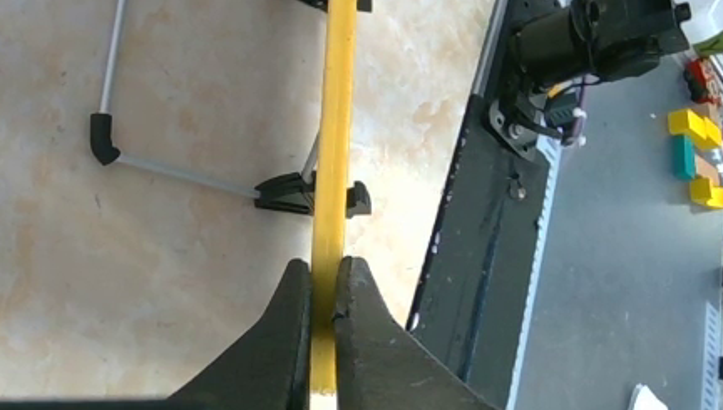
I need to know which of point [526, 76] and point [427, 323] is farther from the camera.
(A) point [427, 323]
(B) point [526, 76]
(B) point [526, 76]
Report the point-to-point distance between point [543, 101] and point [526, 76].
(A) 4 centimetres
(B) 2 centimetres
(A) 4 centimetres
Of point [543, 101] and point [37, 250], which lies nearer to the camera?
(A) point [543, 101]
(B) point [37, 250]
(B) point [37, 250]
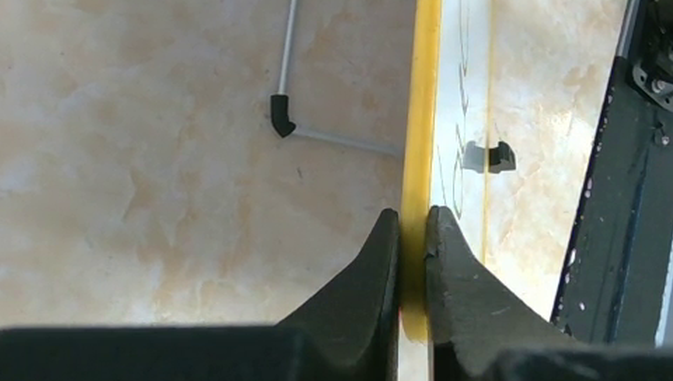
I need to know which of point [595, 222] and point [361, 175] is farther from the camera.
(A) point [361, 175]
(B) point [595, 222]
(B) point [595, 222]
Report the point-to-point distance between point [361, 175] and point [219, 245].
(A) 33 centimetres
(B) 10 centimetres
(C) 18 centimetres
(B) 10 centimetres
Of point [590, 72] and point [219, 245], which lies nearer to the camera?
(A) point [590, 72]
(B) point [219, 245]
(B) point [219, 245]
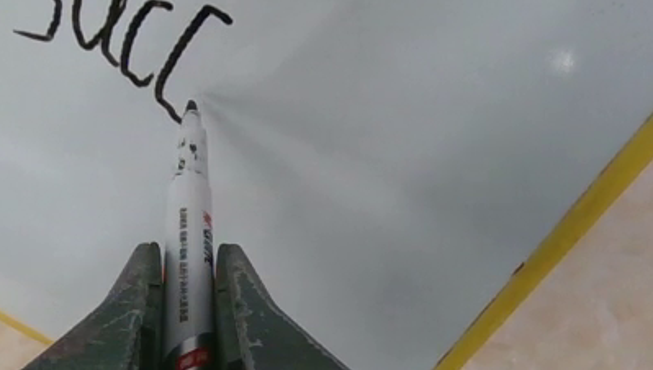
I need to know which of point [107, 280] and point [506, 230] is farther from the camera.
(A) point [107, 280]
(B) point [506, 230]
(A) point [107, 280]
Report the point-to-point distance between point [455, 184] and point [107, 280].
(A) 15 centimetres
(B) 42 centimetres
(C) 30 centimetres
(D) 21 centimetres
(A) 15 centimetres
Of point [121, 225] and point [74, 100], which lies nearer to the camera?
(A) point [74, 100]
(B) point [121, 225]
(A) point [74, 100]
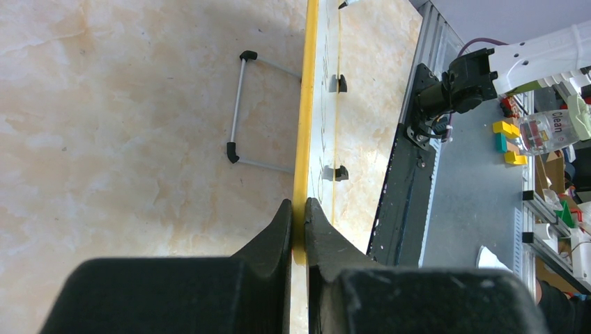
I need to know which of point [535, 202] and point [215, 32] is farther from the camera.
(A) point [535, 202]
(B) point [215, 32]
(A) point [535, 202]
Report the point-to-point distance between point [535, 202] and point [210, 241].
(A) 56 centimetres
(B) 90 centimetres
(B) 90 centimetres
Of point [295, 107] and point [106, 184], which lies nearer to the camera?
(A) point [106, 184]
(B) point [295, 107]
(A) point [106, 184]
